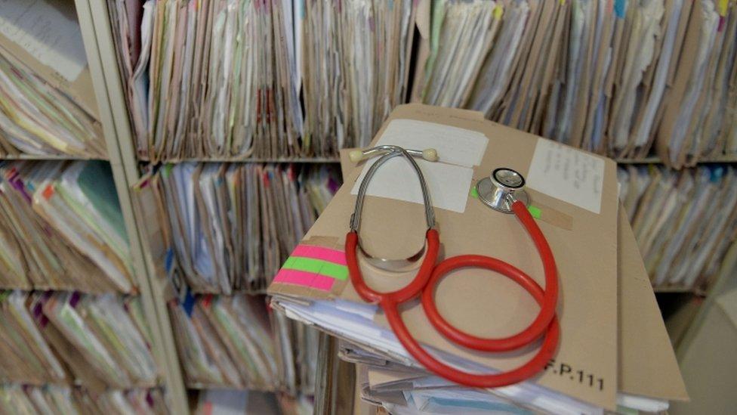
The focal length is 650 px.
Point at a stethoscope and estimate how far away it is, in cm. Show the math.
Pixel: (431, 274)
Edge pixels: (372, 147), (533, 374)
Size in the image = sqrt((533 - 372)^2 + (374 - 147)^2) = 278 px
Physical size ≈ 21.5 cm
Depth = focal length * physical size / size in the image = 650 * 21.5 / 278 = 50.3 cm
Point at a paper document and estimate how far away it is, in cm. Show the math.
Pixel: (567, 174)
Edge pixels: (532, 156), (601, 193)
Size in the image = sqrt((601 - 532)^2 + (193 - 156)^2) = 78 px
Physical size ≈ 7.7 cm
Depth = focal length * physical size / size in the image = 650 * 7.7 / 78 = 64.2 cm
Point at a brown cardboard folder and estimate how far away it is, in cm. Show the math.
Pixel: (504, 243)
Edge pixels: (335, 195), (670, 352)
Size in the image = sqrt((670 - 335)^2 + (352 - 195)^2) = 370 px
Physical size ≈ 31.0 cm
Depth = focal length * physical size / size in the image = 650 * 31.0 / 370 = 54.5 cm
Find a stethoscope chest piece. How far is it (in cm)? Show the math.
Pixel: (502, 190)
Edge pixels: (476, 190), (526, 192)
Size in the image = sqrt((526 - 476)^2 + (192 - 190)^2) = 50 px
Physical size ≈ 4.6 cm
Depth = focal length * physical size / size in the image = 650 * 4.6 / 50 = 59.8 cm
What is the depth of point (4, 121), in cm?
81.6
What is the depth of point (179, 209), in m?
0.863
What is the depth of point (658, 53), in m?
0.742
